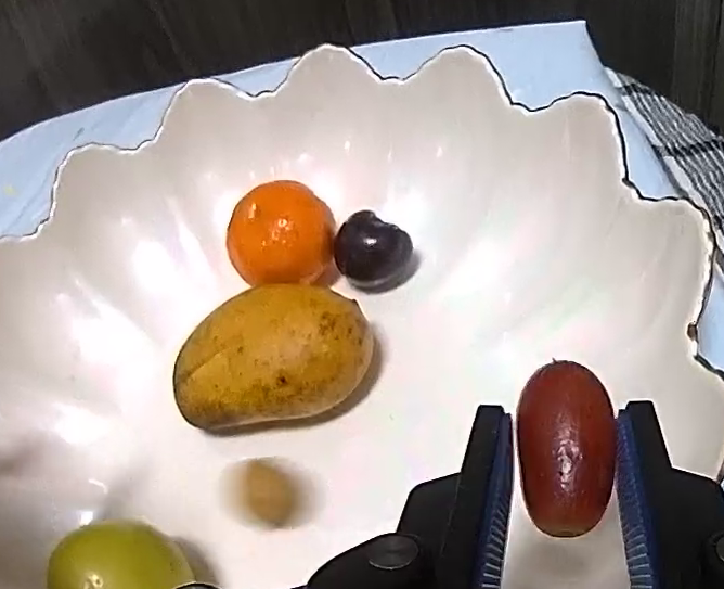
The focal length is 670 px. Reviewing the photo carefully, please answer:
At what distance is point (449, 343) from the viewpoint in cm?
23.8

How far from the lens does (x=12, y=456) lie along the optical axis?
0.24 m

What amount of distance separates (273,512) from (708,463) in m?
0.14

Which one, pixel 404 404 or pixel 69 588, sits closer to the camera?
pixel 69 588

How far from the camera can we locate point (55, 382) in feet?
0.86

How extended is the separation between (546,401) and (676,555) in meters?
0.04

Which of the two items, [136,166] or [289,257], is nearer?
[289,257]

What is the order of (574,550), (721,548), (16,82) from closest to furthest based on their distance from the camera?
(721,548) < (574,550) < (16,82)

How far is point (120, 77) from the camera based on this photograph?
0.54 meters

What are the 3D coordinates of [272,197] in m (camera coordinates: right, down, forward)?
(-0.035, -0.036, 0.254)

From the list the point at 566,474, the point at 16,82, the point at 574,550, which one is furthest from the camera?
the point at 16,82

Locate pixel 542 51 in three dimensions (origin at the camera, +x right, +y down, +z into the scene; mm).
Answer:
(94, -132, 336)

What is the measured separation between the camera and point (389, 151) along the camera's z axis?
0.27 m

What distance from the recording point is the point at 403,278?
0.855 ft

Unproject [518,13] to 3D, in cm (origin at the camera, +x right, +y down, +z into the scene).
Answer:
(10.7, -20.6, 44.9)

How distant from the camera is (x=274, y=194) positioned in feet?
0.84

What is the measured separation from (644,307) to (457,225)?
0.09m

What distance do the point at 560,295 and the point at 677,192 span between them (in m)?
0.09

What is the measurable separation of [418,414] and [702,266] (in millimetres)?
108

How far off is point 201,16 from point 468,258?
1.365ft

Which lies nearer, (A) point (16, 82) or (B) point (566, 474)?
(B) point (566, 474)

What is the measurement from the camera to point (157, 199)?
0.29m

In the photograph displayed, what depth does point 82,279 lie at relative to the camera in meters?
0.28
